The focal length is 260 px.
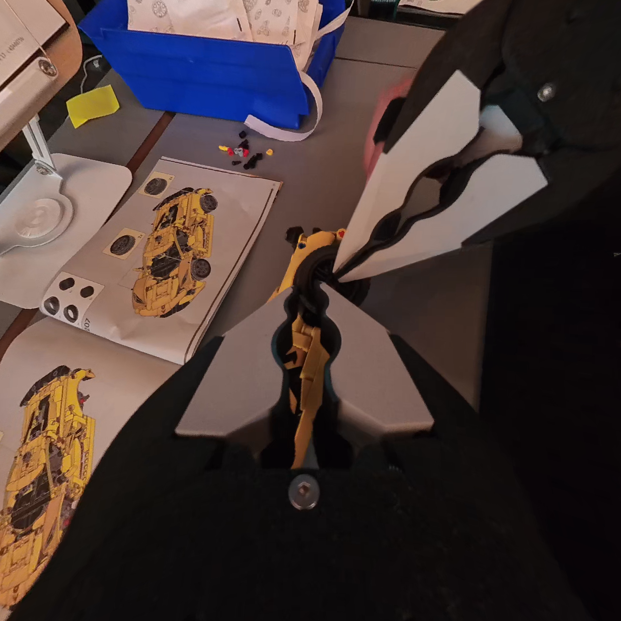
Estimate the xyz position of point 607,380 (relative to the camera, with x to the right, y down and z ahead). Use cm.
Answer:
(24.8, 5.9, 21.7)

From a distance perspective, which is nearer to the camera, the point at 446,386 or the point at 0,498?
the point at 446,386

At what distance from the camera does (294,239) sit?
0.203m

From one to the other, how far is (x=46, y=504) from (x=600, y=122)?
1.483 ft

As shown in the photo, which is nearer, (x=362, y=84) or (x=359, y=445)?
(x=359, y=445)

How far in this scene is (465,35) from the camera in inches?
4.15

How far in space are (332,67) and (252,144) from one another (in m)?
0.201

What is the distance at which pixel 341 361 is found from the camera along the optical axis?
0.279 feet

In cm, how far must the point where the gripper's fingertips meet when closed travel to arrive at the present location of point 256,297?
15.6

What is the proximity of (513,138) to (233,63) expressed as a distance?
344mm

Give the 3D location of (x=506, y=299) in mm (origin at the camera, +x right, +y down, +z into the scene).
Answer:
(196, -11, 259)

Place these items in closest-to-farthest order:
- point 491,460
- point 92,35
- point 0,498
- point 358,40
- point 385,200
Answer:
1. point 491,460
2. point 385,200
3. point 0,498
4. point 92,35
5. point 358,40

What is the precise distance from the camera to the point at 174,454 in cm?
5.9

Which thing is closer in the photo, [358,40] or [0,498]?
[0,498]

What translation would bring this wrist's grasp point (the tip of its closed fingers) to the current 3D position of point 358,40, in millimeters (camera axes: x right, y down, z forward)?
(81, -443, 290)

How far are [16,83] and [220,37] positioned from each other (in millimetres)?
234

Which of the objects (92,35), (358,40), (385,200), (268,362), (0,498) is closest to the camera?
(268,362)

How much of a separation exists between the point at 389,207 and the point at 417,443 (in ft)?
0.354

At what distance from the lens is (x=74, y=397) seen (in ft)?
0.840

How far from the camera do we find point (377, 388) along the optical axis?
75 mm

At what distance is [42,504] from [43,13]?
1.471ft

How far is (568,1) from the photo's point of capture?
95 millimetres

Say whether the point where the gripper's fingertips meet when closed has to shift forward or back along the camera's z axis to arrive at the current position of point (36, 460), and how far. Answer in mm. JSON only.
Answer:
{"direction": "forward", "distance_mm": 94}

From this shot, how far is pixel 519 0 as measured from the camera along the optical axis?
97 millimetres

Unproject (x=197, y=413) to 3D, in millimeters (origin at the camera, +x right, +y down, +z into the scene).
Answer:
(-30, 27, 68)

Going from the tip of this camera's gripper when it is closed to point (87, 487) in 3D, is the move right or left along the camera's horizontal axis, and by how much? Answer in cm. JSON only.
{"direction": "left", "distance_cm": 4.6}

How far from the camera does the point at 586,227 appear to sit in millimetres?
268
